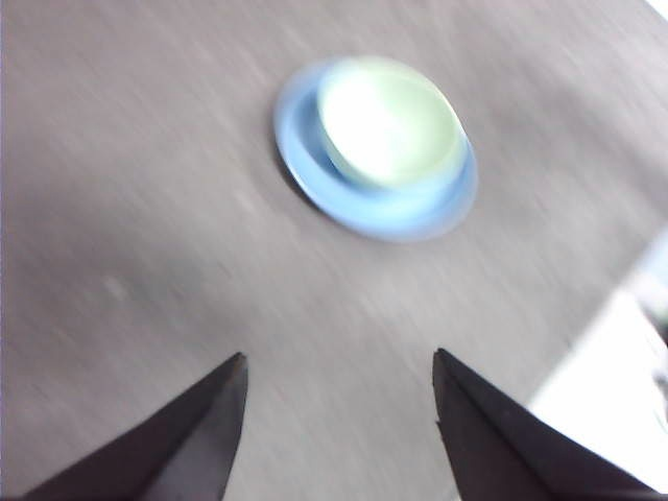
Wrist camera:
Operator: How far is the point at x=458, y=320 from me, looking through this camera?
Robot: 43.2 cm
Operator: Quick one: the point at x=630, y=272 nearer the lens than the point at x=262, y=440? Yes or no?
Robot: no
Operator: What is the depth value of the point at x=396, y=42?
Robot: 56.4 cm
